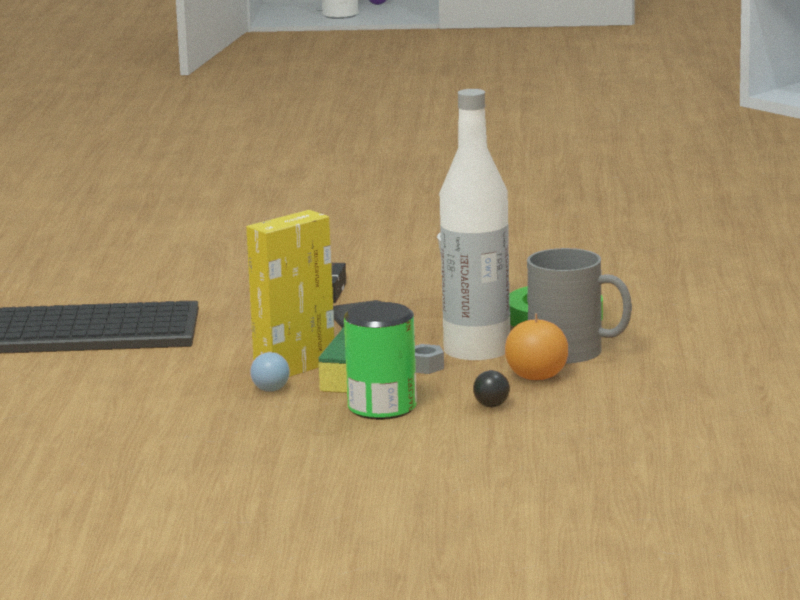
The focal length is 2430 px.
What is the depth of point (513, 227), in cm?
321.6
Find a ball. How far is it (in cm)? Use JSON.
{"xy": [491, 388], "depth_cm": 257.7}
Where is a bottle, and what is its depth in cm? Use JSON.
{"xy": [474, 242], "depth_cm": 269.5}
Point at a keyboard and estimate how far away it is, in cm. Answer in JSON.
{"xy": [98, 326], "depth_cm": 283.8}
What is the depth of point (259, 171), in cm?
351.5
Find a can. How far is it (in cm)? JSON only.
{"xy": [380, 360], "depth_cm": 255.0}
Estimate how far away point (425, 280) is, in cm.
301.6
